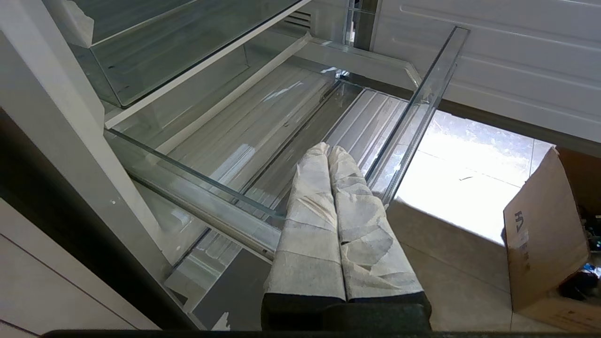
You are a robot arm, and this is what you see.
Distance (the point at [27, 148], the point at [133, 241]) (inches)	6.0
the point at [128, 195] camera range (inches)	12.2
lens-to-point at [464, 309] distance (inches)	43.4
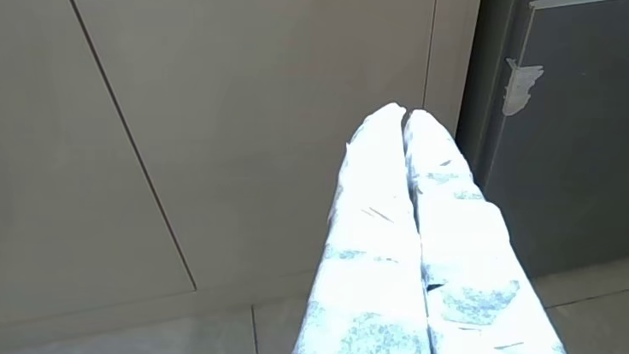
Distance (the point at [82, 279], the point at [576, 249]) (inches)	39.6
the point at [336, 103] camera range (inches)	33.5
lens-to-point at [82, 279] distance (inches)	42.2
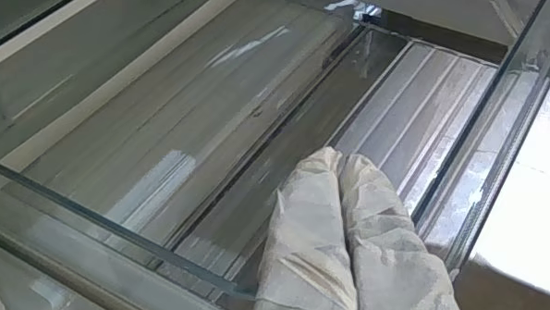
Distance (the point at [284, 7], the point at [147, 129]) (inches)	8.9
the point at [128, 187] camera range (inches)	18.8
lens-to-point at [147, 129] distance (inches)	20.3
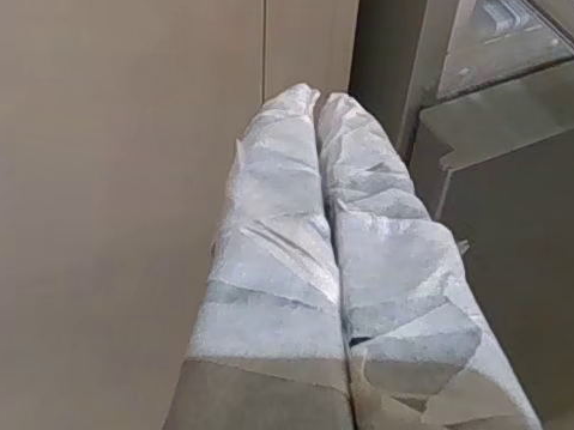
Distance (the point at [59, 284], the point at [423, 2]) (inches)	12.7
the point at [30, 114] camera range (inches)	17.4
lens-to-point at [417, 49] distance (inches)	21.0
